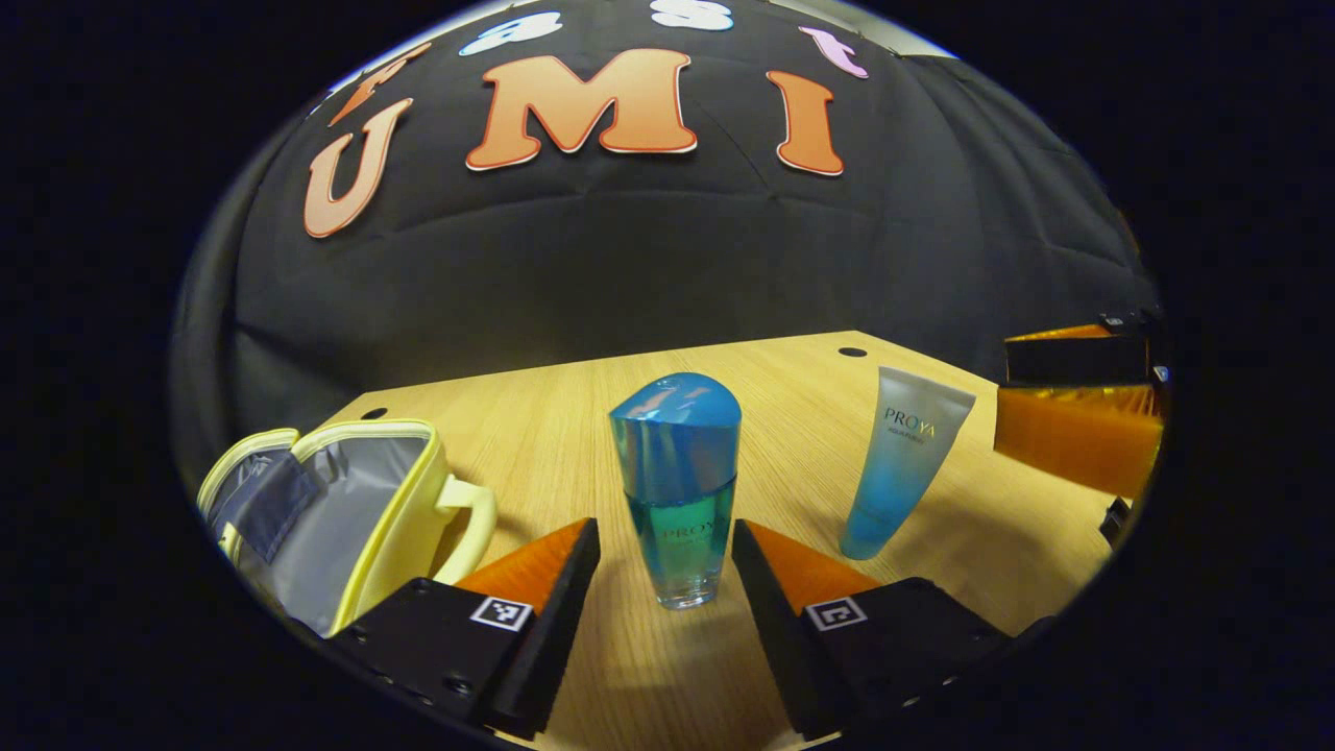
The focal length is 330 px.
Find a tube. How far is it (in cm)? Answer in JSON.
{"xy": [899, 458], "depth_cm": 14.0}
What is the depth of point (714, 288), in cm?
57.6
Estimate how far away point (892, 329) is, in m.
0.726
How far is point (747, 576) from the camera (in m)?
0.111
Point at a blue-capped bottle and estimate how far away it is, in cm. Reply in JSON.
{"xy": [676, 490], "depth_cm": 10.1}
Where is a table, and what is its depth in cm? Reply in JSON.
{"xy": [585, 417], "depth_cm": 38.6}
